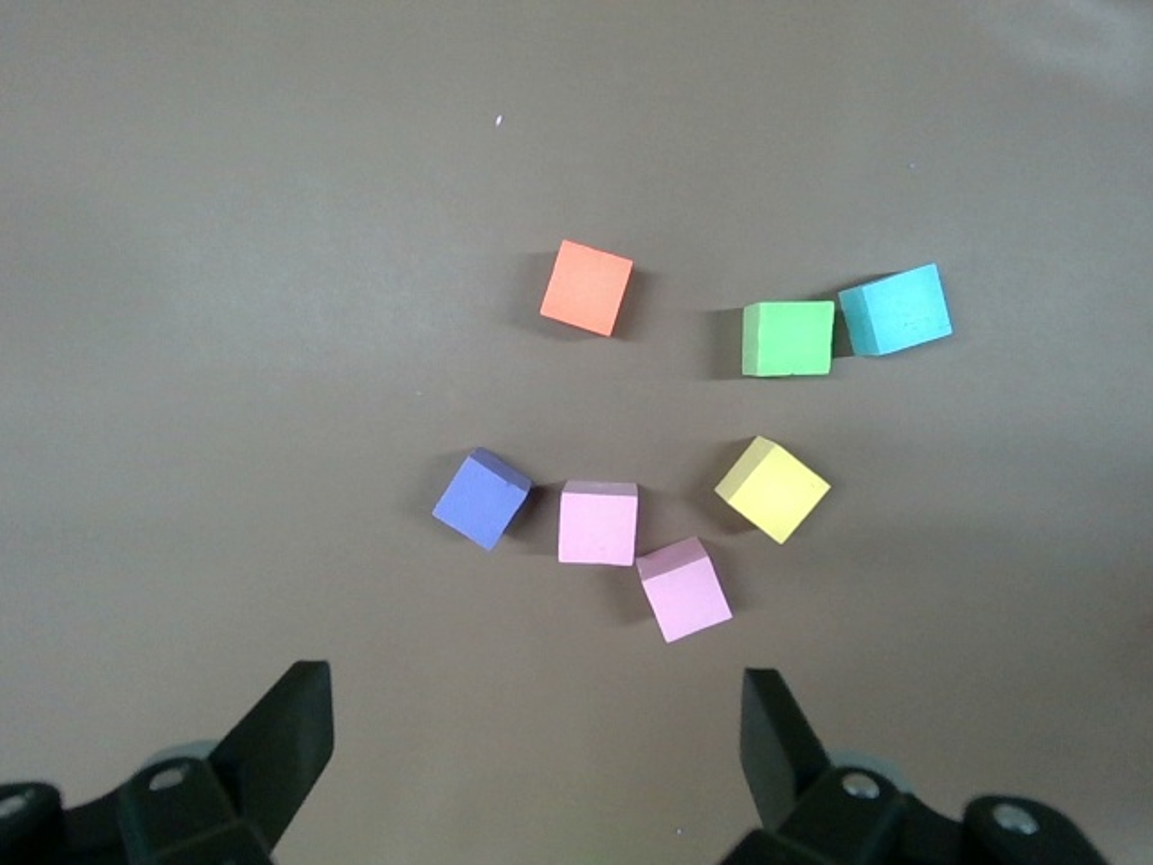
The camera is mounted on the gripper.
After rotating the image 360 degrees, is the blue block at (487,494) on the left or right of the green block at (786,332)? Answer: left
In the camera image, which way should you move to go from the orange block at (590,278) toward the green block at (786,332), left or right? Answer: right
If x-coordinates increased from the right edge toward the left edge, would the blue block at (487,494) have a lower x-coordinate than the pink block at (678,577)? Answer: no
